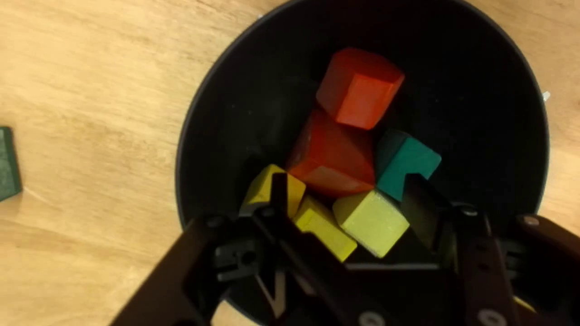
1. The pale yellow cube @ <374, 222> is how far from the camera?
About 179 mm.
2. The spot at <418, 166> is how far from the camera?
About 174 mm.
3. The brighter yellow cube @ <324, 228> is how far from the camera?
About 179 mm.
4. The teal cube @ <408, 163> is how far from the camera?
About 174 mm.
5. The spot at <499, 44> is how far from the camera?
About 143 mm.
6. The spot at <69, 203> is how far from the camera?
About 201 mm.
